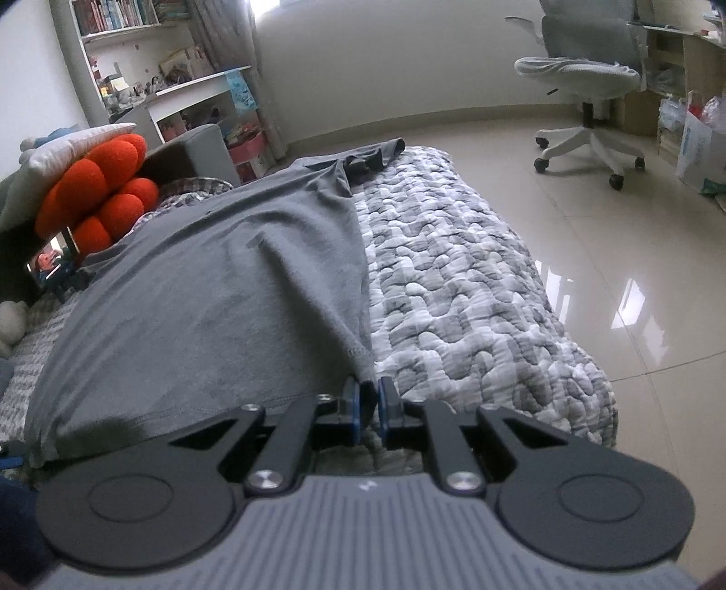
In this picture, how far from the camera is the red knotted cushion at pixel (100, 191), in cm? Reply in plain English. About 57.6 cm from the camera.
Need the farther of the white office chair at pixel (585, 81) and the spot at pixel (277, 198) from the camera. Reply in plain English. I think the white office chair at pixel (585, 81).
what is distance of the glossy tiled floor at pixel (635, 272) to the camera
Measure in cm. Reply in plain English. Looks like 72.1 cm.
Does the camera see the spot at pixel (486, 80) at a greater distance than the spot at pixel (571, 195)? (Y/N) Y.
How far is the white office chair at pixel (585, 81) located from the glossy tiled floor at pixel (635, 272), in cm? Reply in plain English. Around 70.2 cm.
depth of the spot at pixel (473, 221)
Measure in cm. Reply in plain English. Around 30.8 cm.
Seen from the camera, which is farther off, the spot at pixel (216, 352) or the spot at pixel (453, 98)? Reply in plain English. Probably the spot at pixel (453, 98).
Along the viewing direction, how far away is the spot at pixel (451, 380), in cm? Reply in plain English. The depth is 18.5 cm.
